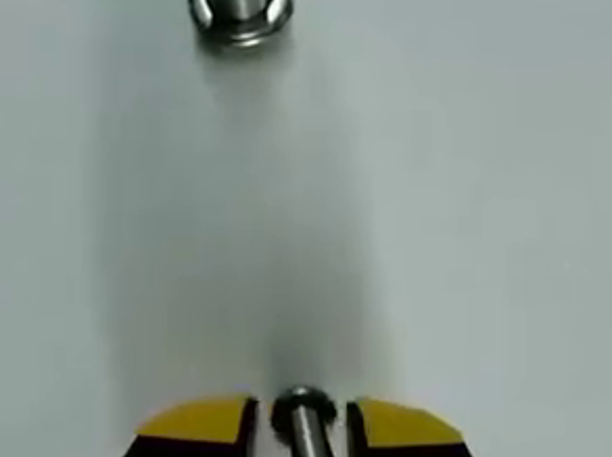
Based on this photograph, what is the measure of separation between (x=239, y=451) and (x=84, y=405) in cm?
8.4

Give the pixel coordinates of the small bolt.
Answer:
(308,451)

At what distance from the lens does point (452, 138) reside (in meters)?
0.15

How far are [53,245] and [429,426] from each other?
13.0cm

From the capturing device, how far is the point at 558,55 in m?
0.16

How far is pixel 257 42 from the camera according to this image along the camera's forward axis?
136 millimetres

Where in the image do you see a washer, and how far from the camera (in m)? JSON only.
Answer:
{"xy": [239, 19], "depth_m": 0.131}

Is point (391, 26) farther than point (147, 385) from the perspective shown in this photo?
Yes

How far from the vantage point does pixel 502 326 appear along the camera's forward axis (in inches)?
5.64

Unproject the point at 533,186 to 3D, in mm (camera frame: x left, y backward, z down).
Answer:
(-85, -150, -15)

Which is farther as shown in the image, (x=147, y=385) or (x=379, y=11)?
(x=379, y=11)

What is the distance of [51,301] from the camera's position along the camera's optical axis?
0.13 m

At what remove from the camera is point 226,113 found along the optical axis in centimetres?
14.6

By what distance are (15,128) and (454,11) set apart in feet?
0.59

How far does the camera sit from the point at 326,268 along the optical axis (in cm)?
14.2

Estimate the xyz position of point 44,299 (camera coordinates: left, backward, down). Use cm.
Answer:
(9.0, -13.4, 2.6)

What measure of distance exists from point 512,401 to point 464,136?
3.86 inches

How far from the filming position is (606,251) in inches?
5.89
